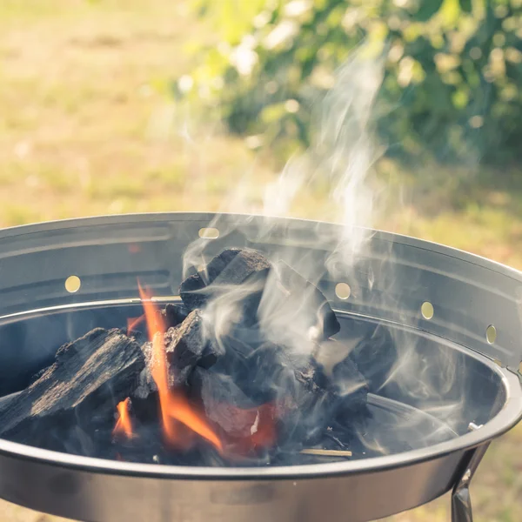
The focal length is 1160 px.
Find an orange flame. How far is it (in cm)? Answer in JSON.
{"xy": [160, 378], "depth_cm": 78.7}
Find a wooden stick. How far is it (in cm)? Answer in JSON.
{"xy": [326, 452], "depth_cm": 80.3}
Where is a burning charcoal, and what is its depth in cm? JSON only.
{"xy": [227, 276], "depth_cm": 86.9}
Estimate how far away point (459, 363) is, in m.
0.883
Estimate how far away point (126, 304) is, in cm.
96.3
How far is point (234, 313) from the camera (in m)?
0.857
